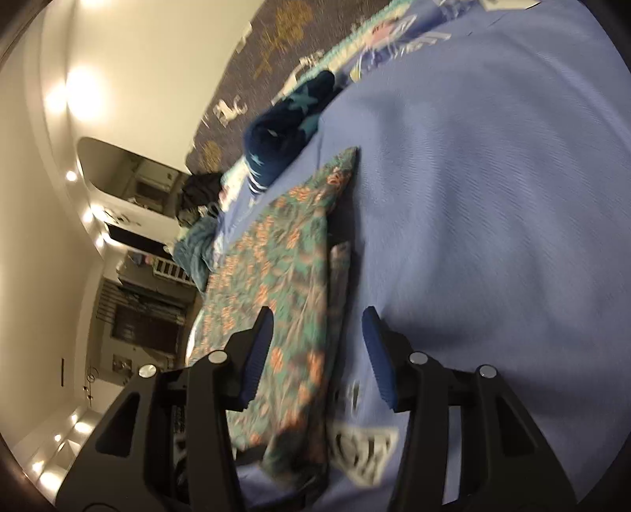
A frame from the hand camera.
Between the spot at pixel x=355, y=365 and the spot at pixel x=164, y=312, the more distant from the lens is the spot at pixel x=164, y=312.
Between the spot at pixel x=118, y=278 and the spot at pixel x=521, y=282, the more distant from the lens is the spot at pixel x=118, y=278.
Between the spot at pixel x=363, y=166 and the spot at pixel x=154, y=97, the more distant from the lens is the spot at pixel x=154, y=97.
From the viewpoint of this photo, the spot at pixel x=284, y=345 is sixteen centimetres away.
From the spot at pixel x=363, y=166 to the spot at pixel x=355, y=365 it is fourteen centimetres.
